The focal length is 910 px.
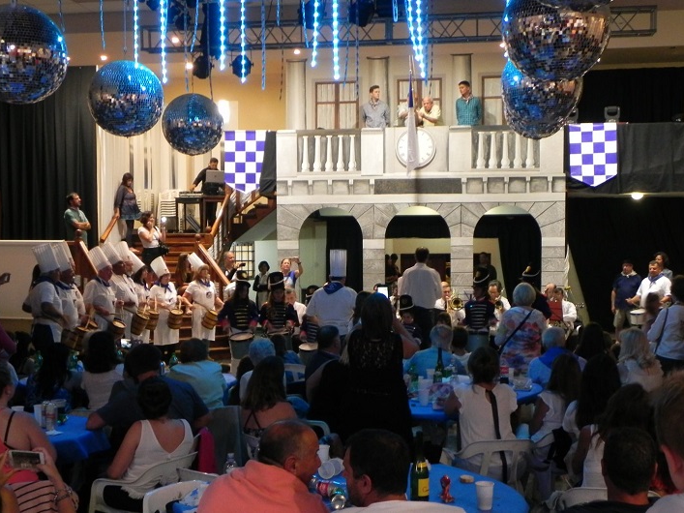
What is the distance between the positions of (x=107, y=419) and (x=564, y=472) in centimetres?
252

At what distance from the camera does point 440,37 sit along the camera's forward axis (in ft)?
43.7

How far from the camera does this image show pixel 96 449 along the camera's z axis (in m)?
5.02

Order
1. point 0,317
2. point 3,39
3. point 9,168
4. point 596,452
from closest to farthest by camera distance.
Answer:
point 596,452, point 3,39, point 0,317, point 9,168

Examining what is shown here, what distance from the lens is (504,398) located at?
503 cm

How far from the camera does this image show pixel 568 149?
15.2 metres

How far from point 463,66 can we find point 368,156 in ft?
11.0

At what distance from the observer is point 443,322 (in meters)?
7.87

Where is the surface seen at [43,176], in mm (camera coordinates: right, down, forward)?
(-5655, -1510, 17233)

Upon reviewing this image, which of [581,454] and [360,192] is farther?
[360,192]

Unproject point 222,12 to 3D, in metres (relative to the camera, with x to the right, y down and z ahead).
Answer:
(-1.38, -2.81, 10.45)

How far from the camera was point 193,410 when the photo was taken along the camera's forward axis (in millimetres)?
4988

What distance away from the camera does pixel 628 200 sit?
17179 mm

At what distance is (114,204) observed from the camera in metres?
15.8

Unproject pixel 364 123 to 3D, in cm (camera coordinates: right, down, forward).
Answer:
(41, -247, 1684)

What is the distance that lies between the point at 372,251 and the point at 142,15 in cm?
552

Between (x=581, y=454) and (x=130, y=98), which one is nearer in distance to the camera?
(x=581, y=454)

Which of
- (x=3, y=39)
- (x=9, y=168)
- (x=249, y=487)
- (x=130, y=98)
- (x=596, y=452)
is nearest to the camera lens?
(x=249, y=487)

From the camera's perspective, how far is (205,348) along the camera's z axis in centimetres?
597

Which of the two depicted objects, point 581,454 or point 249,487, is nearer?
point 249,487

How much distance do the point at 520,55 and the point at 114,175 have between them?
14.3m

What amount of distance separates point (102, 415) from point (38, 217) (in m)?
13.1

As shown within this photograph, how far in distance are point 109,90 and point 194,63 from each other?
5352 millimetres
